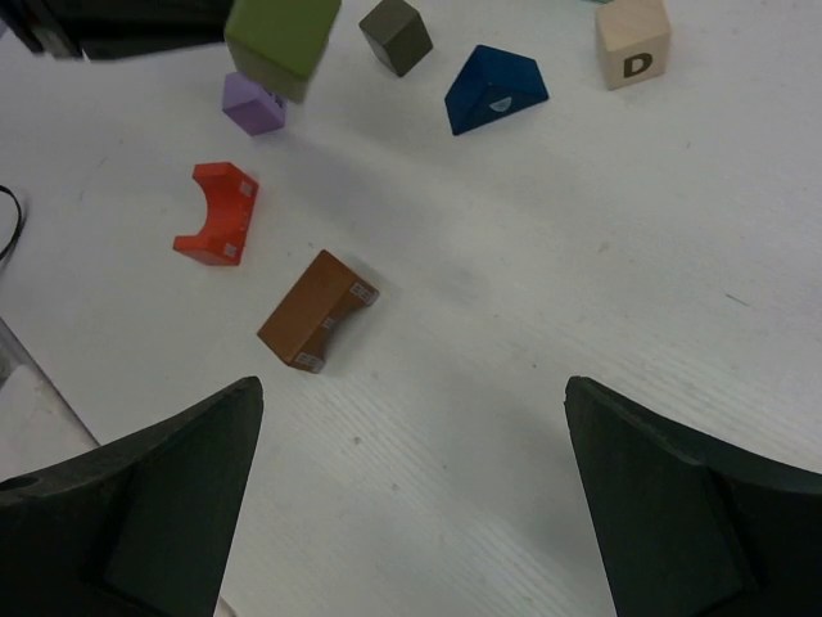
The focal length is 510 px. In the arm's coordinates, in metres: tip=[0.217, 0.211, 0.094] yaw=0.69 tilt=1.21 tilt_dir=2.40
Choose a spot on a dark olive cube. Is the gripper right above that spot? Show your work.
Dark olive cube: at (394, 31)
Where the gripper would land: (495, 416)
Offset right in the image ≈ -0.042 m
Offset up in the image ≈ 0.223 m
Image right, in the arm's axes = (cos(yaw), sin(yaw)) = (cos(0.69), sin(0.69)) = (0.771, 0.637)
Image up, in the arm's axes = (-sin(yaw), cos(yaw)) = (-0.637, 0.771)
Move = offset right * image right + offset up * image up = -0.042 * (0.771, 0.637) + 0.223 * (-0.637, 0.771) = (-0.174, 0.145) m
Target = tip + move = (0.217, 0.211) + (-0.174, 0.145) = (0.043, 0.356) m
Length of the move = sqrt((-0.174)^2 + 0.145^2) = 0.226 m
Lined up (within 0.02 m)? 0.226 >= 0.02, so no
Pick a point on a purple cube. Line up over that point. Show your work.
Purple cube: at (258, 109)
Where the gripper would land: (495, 416)
Offset right in the image ≈ -0.142 m
Offset up in the image ≈ 0.202 m
Image right, in the arm's axes = (cos(yaw), sin(yaw)) = (cos(0.69), sin(0.69)) = (0.771, 0.637)
Image up, in the arm's axes = (-sin(yaw), cos(yaw)) = (-0.637, 0.771)
Move = offset right * image right + offset up * image up = -0.142 * (0.771, 0.637) + 0.202 * (-0.637, 0.771) = (-0.238, 0.065) m
Target = tip + move = (0.217, 0.211) + (-0.238, 0.065) = (-0.021, 0.276) m
Length of the move = sqrt((-0.238)^2 + 0.065^2) = 0.247 m
Lined up to begin with (within 0.02 m)? 0.247 >= 0.02, so no
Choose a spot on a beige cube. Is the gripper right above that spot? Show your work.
Beige cube: at (632, 26)
Where the gripper would land: (495, 416)
Offset right in the image ≈ 0.084 m
Offset up in the image ≈ 0.180 m
Image right, in the arm's axes = (cos(yaw), sin(yaw)) = (cos(0.69), sin(0.69)) = (0.771, 0.637)
Image up, in the arm's axes = (-sin(yaw), cos(yaw)) = (-0.637, 0.771)
Move = offset right * image right + offset up * image up = 0.084 * (0.771, 0.637) + 0.180 * (-0.637, 0.771) = (-0.050, 0.192) m
Target = tip + move = (0.217, 0.211) + (-0.050, 0.192) = (0.167, 0.403) m
Length of the move = sqrt((-0.050)^2 + 0.192^2) = 0.198 m
Lined up (within 0.02 m)? 0.198 >= 0.02, so no
